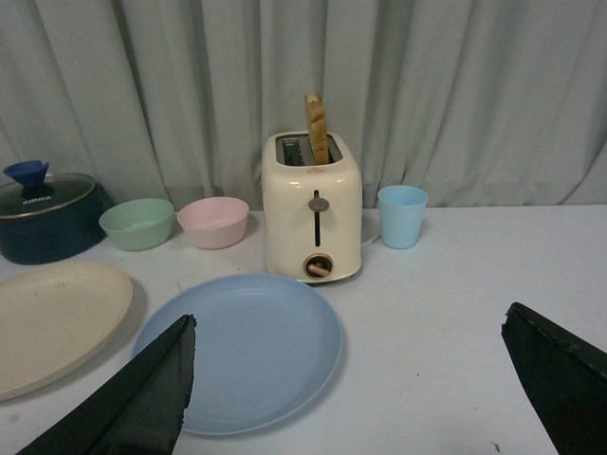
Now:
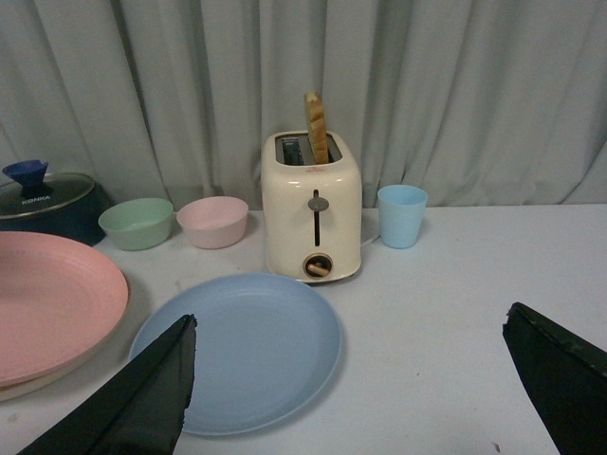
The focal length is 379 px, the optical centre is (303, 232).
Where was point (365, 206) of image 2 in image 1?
[365, 206]
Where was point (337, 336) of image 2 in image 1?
[337, 336]
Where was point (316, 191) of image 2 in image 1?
[316, 191]
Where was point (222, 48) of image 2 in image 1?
[223, 49]
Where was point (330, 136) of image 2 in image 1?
[330, 136]
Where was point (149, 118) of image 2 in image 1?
[150, 118]
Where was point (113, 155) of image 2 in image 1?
[114, 156]
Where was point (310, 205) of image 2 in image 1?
[311, 205]
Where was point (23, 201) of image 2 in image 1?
[24, 201]
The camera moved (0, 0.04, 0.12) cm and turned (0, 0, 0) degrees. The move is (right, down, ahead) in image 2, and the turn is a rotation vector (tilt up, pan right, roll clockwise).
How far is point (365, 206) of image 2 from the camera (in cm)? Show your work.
Match in image 1: (365, 206)
Lens distortion: small
Corrected for the turn = (365, 206) rotated by (0, 0, 0) degrees = (365, 206)
Disparity in x = 365 − 365 = 0 px, too small to triangulate
Estimated depth ≈ 71.4 cm
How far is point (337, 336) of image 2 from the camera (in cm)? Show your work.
Match in image 1: (337, 336)
Lens distortion: small
Corrected for the turn = (337, 336) rotated by (0, 0, 0) degrees = (337, 336)
Disparity in x = 337 − 337 = 0 px, too small to triangulate
Estimated depth ≈ 42.0 cm
